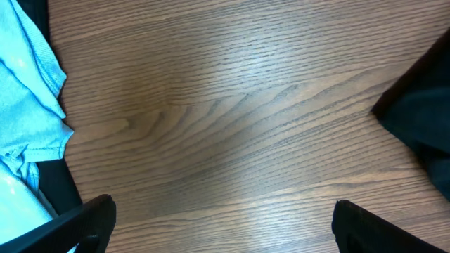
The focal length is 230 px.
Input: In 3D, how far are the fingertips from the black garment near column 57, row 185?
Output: about 9.6 inches
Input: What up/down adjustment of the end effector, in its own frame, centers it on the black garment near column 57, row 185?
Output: 3.7 inches down
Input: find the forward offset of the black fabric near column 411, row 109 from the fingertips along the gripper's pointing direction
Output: about 6.4 inches
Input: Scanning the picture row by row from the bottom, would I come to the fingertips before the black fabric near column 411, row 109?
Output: yes
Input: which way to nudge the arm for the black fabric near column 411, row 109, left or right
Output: right
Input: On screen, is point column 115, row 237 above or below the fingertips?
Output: below
